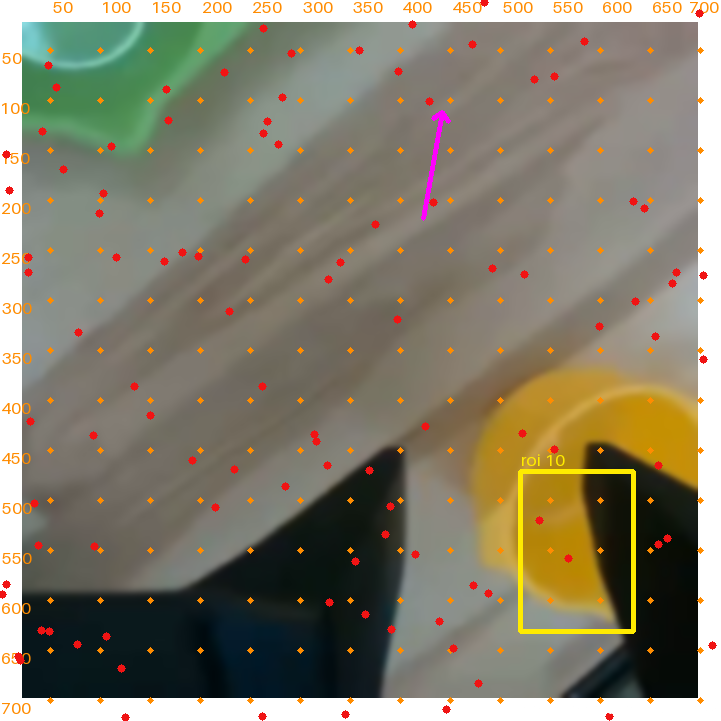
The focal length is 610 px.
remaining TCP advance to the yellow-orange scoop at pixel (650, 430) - 73 mm
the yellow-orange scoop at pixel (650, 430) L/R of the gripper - right
